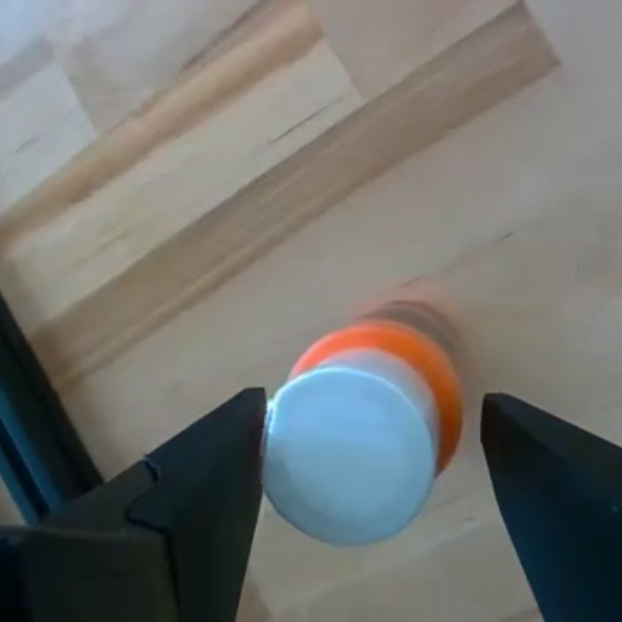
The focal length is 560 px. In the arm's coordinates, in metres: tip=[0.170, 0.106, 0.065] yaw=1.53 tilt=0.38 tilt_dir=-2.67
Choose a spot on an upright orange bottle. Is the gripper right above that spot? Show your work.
Upright orange bottle: at (368, 436)
Where the gripper would land: (376, 413)
Gap right in the picture ≈ 0.001 m
Gap up in the picture ≈ 0.002 m
Picture right, in the arm's axes = (cos(yaw), sin(yaw)) = (cos(1.53), sin(1.53)) = (0.041, 0.999)
Picture up, in the arm's axes = (-sin(yaw), cos(yaw)) = (-0.999, 0.041)
Move = gap right · picture right + gap up · picture up = 0.001 · (0.041, 0.999) + 0.002 · (-0.999, 0.041) = (-0.002, 0.001) m
New position = tip + move = (0.170, 0.106) + (-0.002, 0.001) = (0.168, 0.107) m
Distance to move = √((-0.002)² + 0.001²) = 0.002 m
Lined up (within 0.02 m)? 0.002 < 0.02, so yes
